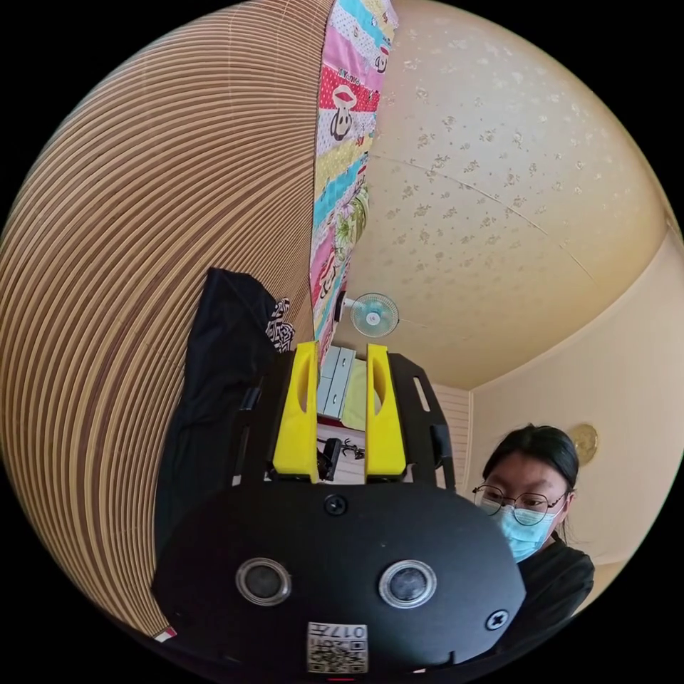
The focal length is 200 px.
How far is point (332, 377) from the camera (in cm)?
233.8
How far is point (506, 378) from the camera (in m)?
2.272
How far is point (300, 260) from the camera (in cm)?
45.4
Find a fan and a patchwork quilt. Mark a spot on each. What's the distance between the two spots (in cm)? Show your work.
Fan: pixel (374, 314), depth ≈ 144.2 cm
Patchwork quilt: pixel (340, 182), depth ≈ 53.9 cm
Difference across the image ≈ 38.4 cm
Depth difference = 144.2 − 53.9 = 90.3 cm
Straight-line distance = √(difference across the image² + depth difference²) = √(38.4² + 90.3²) = 98.1 cm
